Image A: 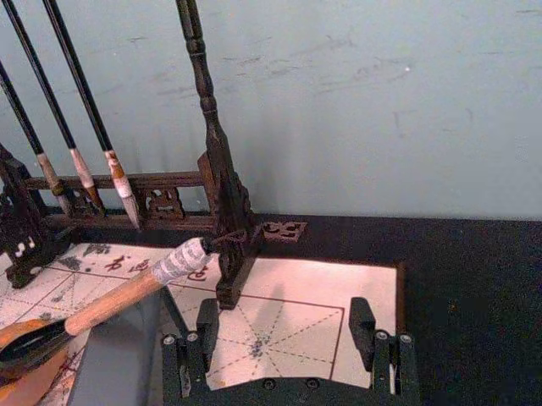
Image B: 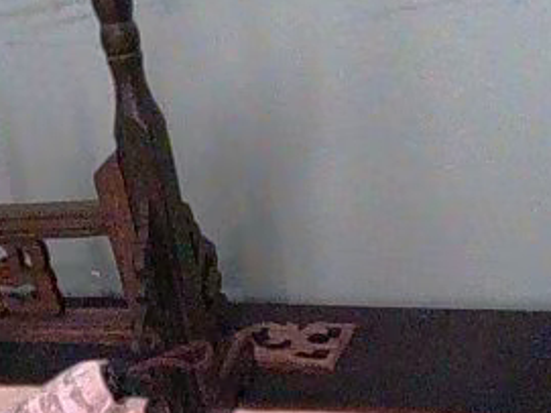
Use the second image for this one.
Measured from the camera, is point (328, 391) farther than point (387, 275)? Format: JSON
{"value": false}
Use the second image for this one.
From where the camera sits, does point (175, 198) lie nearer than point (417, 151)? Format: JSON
{"value": true}
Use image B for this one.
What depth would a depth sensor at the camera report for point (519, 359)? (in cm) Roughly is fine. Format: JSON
{"value_cm": 34}
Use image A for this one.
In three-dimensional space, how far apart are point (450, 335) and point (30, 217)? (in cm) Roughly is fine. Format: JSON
{"value_cm": 42}
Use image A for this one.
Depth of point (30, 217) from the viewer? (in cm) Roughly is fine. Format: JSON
{"value_cm": 36}
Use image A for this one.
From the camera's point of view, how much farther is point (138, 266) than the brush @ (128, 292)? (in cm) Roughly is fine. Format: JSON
{"value_cm": 18}
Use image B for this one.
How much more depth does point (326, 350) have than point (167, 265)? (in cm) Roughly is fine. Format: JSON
{"value_cm": 8}
